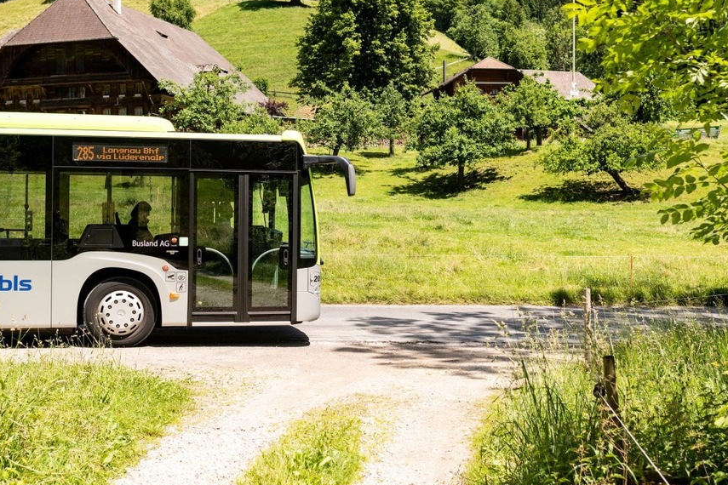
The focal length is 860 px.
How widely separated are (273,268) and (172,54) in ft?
133

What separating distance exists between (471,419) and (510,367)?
961 millimetres

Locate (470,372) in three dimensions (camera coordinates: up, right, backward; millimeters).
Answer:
(-1665, 1366, -11142)

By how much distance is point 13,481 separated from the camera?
16.9 feet

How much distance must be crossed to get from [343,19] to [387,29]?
3516mm

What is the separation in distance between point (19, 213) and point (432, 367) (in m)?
6.07

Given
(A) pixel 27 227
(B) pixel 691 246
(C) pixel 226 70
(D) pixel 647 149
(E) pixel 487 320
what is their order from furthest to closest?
(C) pixel 226 70, (B) pixel 691 246, (E) pixel 487 320, (A) pixel 27 227, (D) pixel 647 149

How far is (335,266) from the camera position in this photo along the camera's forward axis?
20206mm

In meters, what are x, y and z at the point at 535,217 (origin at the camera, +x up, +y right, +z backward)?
(1.08, 7.26, -36.54)

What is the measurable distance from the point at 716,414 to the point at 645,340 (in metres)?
3.98

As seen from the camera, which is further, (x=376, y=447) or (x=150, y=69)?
(x=150, y=69)

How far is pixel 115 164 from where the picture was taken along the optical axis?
40.1 ft

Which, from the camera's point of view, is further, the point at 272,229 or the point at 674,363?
the point at 272,229

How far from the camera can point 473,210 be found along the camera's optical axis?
41.0m

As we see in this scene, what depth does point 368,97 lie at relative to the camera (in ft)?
191

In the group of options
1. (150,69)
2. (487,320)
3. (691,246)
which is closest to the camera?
(487,320)

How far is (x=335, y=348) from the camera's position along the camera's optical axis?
41.4 feet

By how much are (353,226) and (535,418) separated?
2417 cm

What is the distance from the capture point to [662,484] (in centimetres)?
496

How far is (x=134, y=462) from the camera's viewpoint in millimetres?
6886

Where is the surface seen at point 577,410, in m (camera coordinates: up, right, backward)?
(-1.16, 1.48, -6.03)

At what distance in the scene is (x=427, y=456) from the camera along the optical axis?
743cm

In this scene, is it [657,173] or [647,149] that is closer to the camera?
[647,149]
